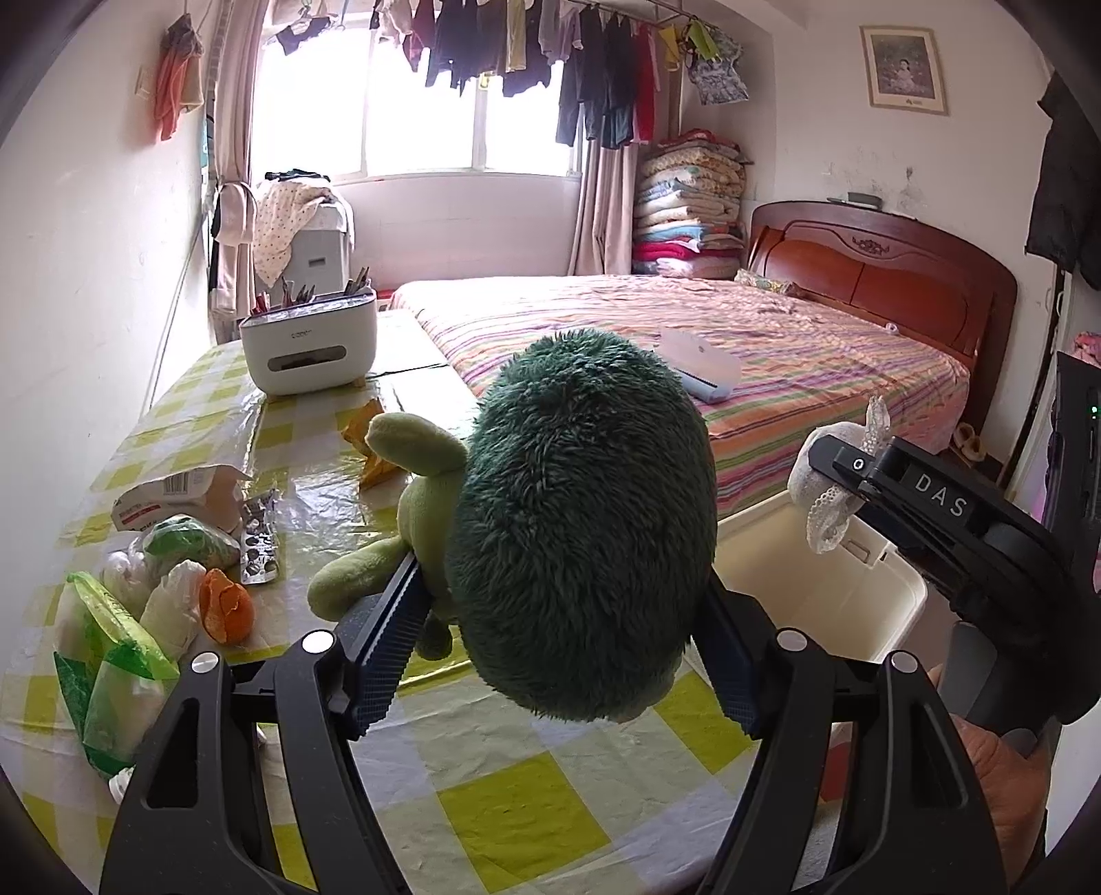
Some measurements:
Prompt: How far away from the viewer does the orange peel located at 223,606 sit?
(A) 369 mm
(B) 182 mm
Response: (B)

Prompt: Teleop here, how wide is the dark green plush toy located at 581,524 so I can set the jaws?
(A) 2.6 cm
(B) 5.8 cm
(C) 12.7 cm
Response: (B)

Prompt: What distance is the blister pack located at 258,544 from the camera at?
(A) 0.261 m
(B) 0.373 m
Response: (A)

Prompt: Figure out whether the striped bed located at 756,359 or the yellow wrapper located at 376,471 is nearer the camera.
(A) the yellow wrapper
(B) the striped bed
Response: (A)

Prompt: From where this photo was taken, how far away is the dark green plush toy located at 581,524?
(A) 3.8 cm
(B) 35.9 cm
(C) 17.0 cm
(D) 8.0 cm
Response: (D)

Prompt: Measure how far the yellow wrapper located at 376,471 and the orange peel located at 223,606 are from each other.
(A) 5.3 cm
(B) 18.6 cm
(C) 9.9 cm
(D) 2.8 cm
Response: (B)

